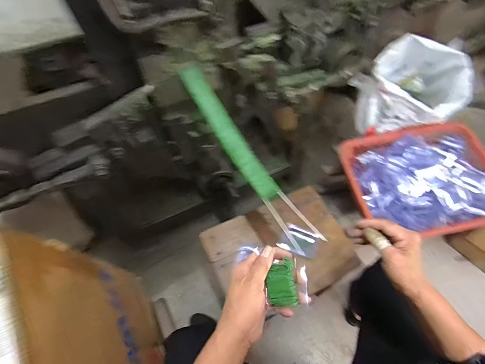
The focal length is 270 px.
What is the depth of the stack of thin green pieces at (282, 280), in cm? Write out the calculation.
Endpoints: (283, 258), (290, 308)
Physical size ≈ 6.4 cm
Size in pixels = √((290 − 283)² + (308 − 258)²) = 50 px
Depth = focal length × physical size / size in pixels = 270 × 6.4 / 50 = 34.6 cm
